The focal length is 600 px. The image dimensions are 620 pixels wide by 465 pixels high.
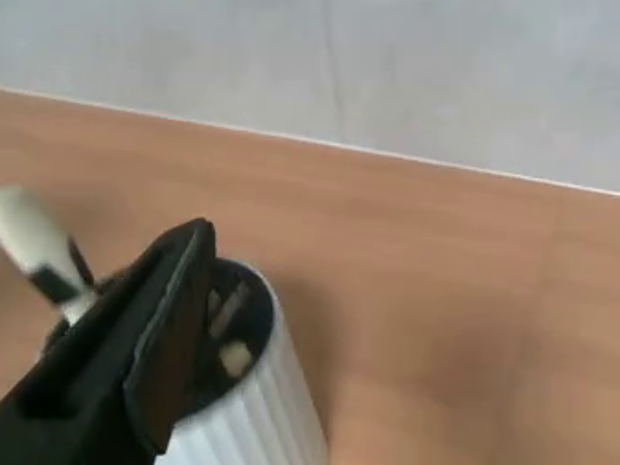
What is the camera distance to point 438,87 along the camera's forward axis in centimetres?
76.2

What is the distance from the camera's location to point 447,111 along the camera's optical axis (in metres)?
0.778

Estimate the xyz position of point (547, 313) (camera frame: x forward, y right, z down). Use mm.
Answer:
(603, 250, 85)

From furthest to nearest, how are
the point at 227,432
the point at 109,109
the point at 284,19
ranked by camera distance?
the point at 109,109
the point at 284,19
the point at 227,432

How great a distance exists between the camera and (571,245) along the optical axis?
26.50 inches

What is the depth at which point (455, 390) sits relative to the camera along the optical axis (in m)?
0.552

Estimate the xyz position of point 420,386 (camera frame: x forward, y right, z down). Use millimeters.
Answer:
(561, 106, 148)

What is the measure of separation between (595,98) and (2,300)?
2.400ft

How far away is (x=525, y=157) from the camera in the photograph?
0.766 metres

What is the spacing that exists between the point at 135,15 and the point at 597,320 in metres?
0.753

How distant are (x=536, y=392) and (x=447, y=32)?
0.429 metres

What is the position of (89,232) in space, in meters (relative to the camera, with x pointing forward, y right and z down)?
(0.817, -0.277, 0.001)

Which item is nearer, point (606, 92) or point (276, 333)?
point (276, 333)

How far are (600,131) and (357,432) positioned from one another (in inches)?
18.51

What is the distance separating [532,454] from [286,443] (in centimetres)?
23.1

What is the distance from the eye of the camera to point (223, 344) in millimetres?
376

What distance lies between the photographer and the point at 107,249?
0.789 m

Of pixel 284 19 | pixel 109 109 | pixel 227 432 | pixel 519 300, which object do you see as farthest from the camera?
pixel 109 109

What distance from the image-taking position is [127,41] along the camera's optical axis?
3.146ft

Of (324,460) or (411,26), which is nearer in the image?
(324,460)

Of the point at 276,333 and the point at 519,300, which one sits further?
the point at 519,300

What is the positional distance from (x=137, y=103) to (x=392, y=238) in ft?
1.780

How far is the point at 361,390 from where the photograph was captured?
0.571 meters
